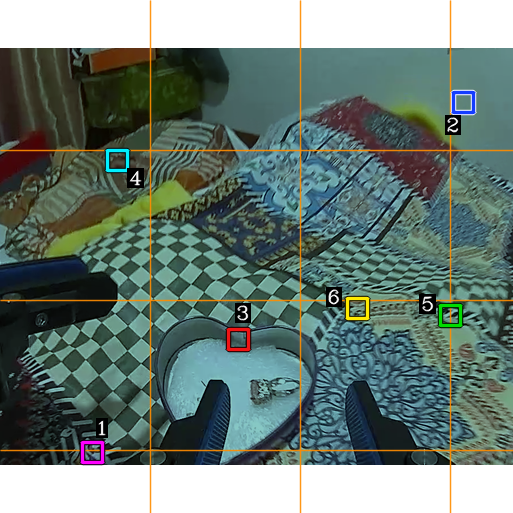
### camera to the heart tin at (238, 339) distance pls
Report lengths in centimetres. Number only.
22.9

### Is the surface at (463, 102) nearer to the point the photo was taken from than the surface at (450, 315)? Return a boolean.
False

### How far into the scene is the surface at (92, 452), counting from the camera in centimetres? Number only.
18.1

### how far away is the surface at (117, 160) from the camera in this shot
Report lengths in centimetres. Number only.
95.8

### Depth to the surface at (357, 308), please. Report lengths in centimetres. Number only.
27.0

